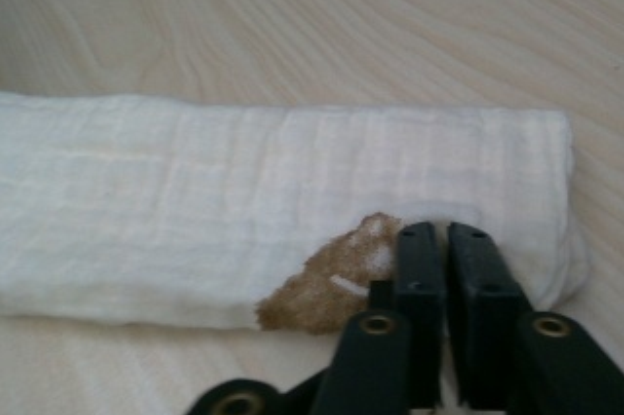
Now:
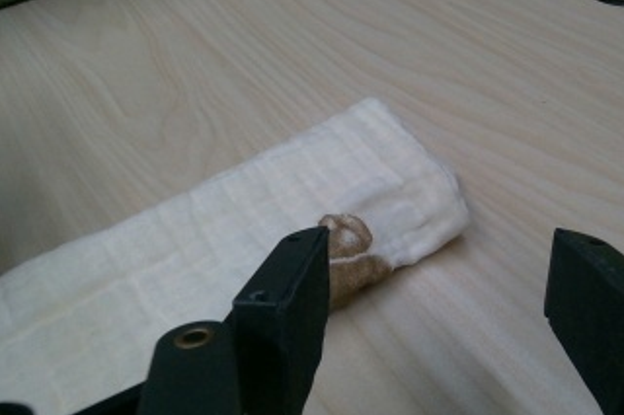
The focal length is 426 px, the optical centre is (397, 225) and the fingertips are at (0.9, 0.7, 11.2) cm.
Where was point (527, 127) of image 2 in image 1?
[594, 100]
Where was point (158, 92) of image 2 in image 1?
[141, 38]
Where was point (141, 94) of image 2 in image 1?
[120, 40]
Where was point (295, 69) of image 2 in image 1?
[305, 15]
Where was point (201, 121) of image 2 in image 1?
[188, 76]
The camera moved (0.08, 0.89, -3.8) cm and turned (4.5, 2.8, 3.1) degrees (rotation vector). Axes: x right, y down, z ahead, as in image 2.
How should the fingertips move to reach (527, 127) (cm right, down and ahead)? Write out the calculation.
Same point in image 1: (594, 100)
Lens distortion: small
With the camera's turn undone = (594, 100) rotated by (-4.5, -2.8, -3.1) degrees = (560, 128)
Disparity in x = 560 - 527 = 33 px
Pixels from centre = 560 - 397 = 163 px
Depth = (focal length · move right - pixels from centre · move ahead) / disparity = (426 · 0.08 - 163 · (-3.8)) / 33 = (34.08 - (-619.4)) / 33 = 653.48 / 33 = 19.8 cm
Right of the camera = (x - centre x) · depth / focal length = (527 - 397) · 19.8 / 426 = 6.0 cm
Down from the camera = (y - centre y) · depth / focal length = (127 - 225) · 19.8 / 426 = -4.6 cm
From the fingertips = (right, down, depth) - fingertips = (6.0, -4.6, 19.8) - (0.9, 0.7, 11.2) = (5.1, -5.3, 8.6) cm
If I closed now, would that point be between the fingertips? no
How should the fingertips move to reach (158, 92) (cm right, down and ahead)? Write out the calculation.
Same point in image 1: (141, 38)
Lens distortion: small
With the camera's turn undone = (141, 38) rotated by (-4.5, -2.8, -3.1) degrees = (111, 86)
Disparity in x = 111 - 158 = -47 px
Pixels from centre = 111 - 397 = -286 px
Depth = (focal length · move right - pixels from centre · move ahead) / disparity = (426 · 0.08 - (-286) · (-3.8)) / (-47) = (34.08 - 1086.8) / (-47) = -1052.72 / (-47) = 22.4 cm
Right of the camera ≈ -12.7 cm
Down from the camera ≈ -7.1 cm
From the fingertips = (right, down, depth) - fingertips = (-12.7, -7.1, 22.4) - (0.9, 0.7, 11.2) = (-13.6, -7.8, 11.2) cm
If I closed now, would that point be between the fingertips? no
